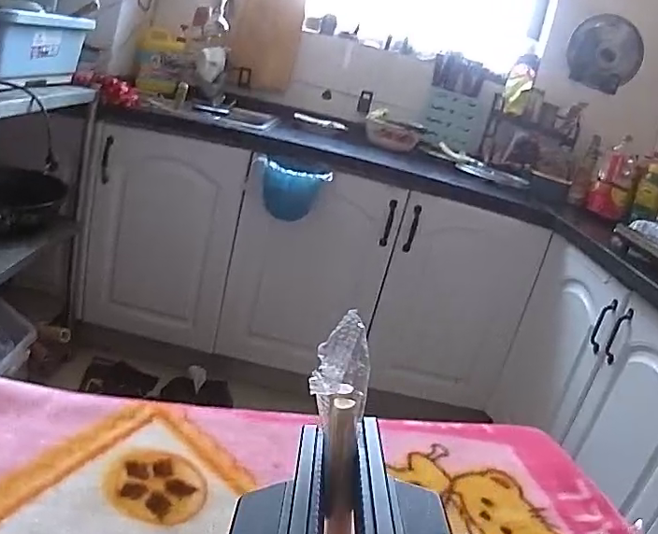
the spot at pixel [195, 343] depth estimate ... 1.6 meters
the spot at pixel [583, 345] depth (from camera) ... 1.2 meters
the spot at pixel [592, 280] camera distance ... 1.2 meters
farther from viewpoint the spot at pixel [0, 310] vs the spot at pixel [500, 301] ... the spot at pixel [500, 301]
